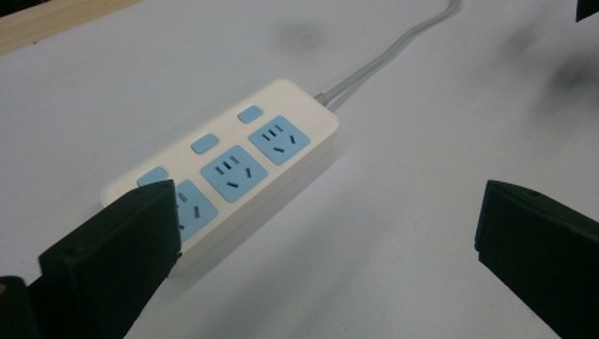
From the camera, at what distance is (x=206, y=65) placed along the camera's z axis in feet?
0.98

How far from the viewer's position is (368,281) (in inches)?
8.17

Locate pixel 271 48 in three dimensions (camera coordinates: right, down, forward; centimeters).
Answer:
(-2.9, -12.7, 32.1)

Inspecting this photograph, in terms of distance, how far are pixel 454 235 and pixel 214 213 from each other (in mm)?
176

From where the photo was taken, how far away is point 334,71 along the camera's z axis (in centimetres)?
31.2

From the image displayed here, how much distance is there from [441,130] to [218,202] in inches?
8.31

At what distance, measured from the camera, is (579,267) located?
0.06 m

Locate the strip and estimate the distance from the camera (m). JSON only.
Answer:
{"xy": [226, 165], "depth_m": 0.211}

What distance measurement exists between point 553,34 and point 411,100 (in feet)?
0.80

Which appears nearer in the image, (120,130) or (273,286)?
(273,286)

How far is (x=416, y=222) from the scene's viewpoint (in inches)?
9.18

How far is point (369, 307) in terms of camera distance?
0.20 meters

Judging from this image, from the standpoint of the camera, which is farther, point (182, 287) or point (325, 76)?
point (325, 76)

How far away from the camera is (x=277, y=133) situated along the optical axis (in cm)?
22.9

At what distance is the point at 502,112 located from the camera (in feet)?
0.99

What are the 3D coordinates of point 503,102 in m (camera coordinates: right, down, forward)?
(0.208, -0.069, 0.311)

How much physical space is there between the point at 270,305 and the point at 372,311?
2.59 inches

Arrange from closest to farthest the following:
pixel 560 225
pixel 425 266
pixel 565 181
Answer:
1. pixel 560 225
2. pixel 425 266
3. pixel 565 181
